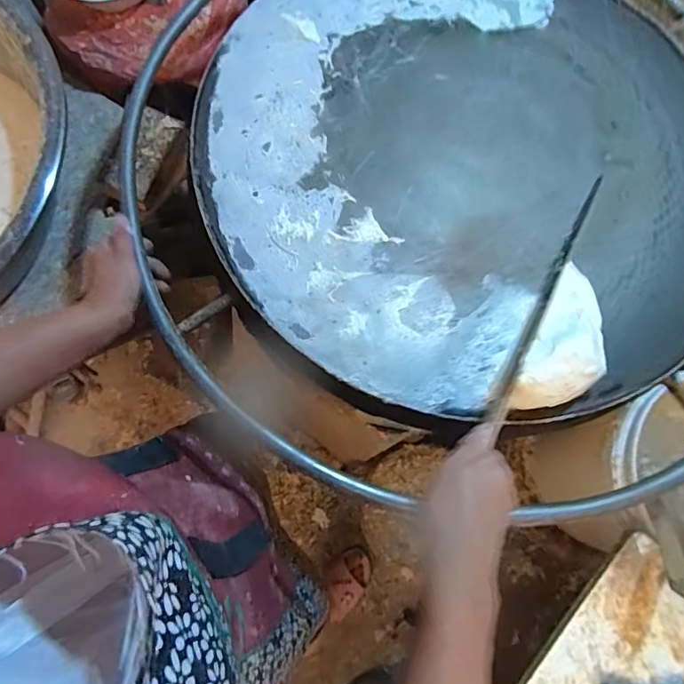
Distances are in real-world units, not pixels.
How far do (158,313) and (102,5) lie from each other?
56.3 centimetres

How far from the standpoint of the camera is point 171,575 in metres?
0.244

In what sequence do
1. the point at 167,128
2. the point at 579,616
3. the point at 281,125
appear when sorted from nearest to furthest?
the point at 281,125 → the point at 579,616 → the point at 167,128

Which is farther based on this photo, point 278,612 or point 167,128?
point 167,128

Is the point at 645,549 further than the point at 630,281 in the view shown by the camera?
Yes

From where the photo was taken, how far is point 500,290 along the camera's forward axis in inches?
21.42

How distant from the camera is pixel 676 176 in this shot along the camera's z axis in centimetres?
60.5

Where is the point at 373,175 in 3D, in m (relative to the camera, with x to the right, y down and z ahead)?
(0.033, -0.188, 0.557)

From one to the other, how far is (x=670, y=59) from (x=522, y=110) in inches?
9.27

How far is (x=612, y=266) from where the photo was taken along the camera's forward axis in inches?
22.32

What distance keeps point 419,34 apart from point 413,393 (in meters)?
0.452

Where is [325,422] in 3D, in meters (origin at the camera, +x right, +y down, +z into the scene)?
(-0.042, 0.176, 1.159)

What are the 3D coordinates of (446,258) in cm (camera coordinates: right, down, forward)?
(10.9, -9.2, 54.6)

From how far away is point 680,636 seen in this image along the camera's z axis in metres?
0.660

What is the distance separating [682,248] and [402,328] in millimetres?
331

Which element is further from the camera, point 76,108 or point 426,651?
point 76,108

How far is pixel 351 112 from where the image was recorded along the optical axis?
573 mm

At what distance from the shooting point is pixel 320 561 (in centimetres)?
122.2

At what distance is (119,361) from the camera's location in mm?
1308

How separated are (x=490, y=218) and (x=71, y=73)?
0.706 meters

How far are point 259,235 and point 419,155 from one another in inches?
8.01

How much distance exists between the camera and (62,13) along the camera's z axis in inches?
28.66

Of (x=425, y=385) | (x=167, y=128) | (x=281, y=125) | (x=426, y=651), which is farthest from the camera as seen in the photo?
(x=167, y=128)
